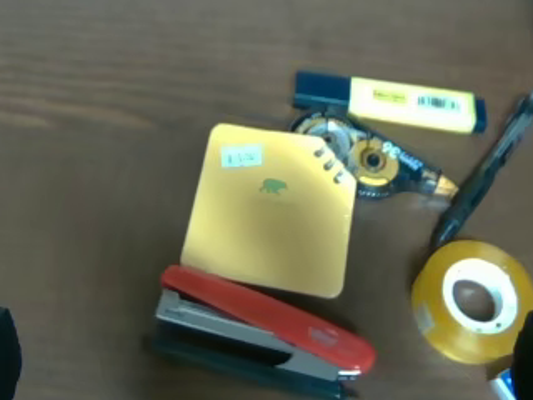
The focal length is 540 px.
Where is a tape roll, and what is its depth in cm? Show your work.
Pixel: (470, 272)
Edges: (442, 352), (501, 251)
Apparent size = sqrt((501 - 442)**2 + (352 - 251)**2) = 117 px
Real size ~ 5.7 cm
Distance = focal length * real size / apparent size = 540 * 5.7 / 117 = 26.3 cm
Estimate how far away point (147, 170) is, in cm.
30.3
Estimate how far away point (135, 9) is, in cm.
37.2
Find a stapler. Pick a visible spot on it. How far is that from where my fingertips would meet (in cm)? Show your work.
Where the fingertips would meet: at (258, 339), depth ~ 9.5 cm
Stapler: at (237, 332), depth ~ 24.1 cm
Ahead = object depth - fingertip depth = 24.1 - 9.5 = 14.6 cm
Right of the fingertips ~ -1.1 cm
Down from the fingertips ~ 4.9 cm
Straight-line distance = sqrt(ahead**2 + right**2 + down**2) = sqrt(14.6**2 + (-1.1)**2 + 4.9**2) = 15.4 cm
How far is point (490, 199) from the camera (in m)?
0.302
